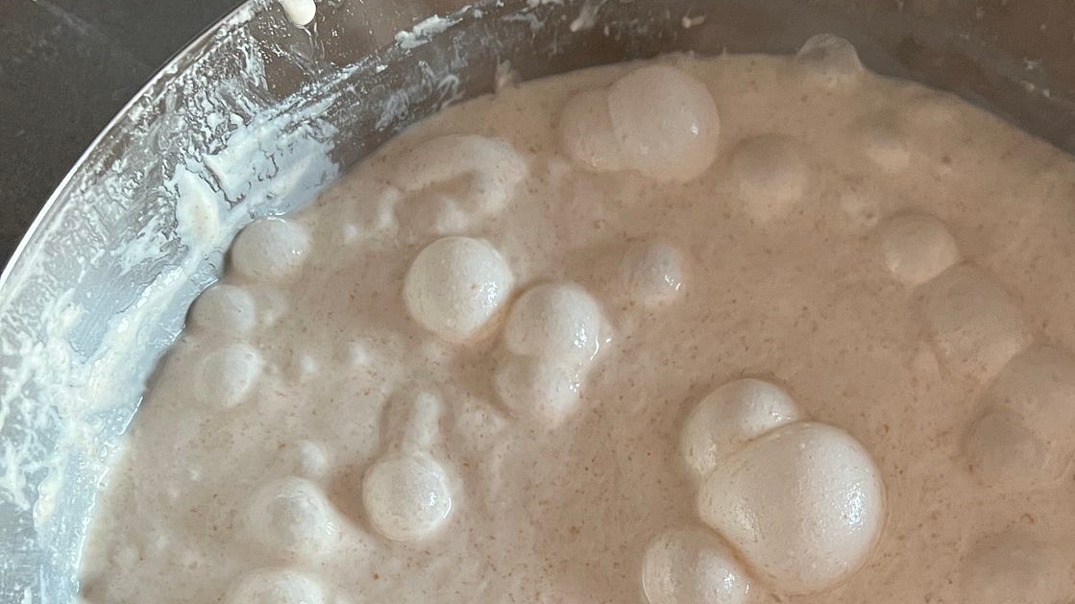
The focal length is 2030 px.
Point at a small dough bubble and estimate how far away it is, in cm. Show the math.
Position in the image: (796, 505)
Endpoints: (699, 490), (883, 519)
Span in pixels = sqrt((883 - 699)**2 + (519 - 490)**2) = 186 px
Actual span ~ 3.5 cm
Depth = focal length * actual span / span in pixels = 2030 * 3.5 / 186 = 38.2 cm
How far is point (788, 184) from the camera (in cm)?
41.1
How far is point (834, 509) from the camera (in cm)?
38.5
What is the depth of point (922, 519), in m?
0.395
